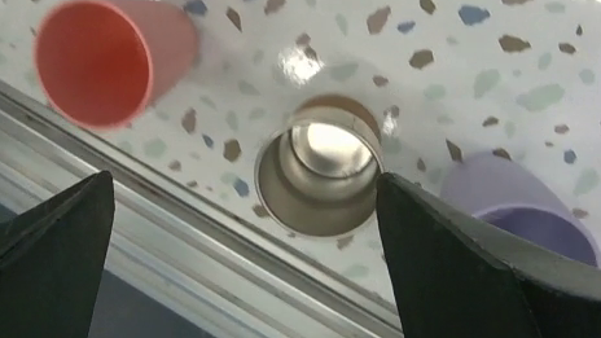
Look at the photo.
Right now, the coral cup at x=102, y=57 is 9.2 in from the gripper tips.
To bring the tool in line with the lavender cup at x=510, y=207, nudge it right.
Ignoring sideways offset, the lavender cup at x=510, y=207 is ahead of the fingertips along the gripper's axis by 1.9 in.
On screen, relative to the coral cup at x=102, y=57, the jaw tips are lower.
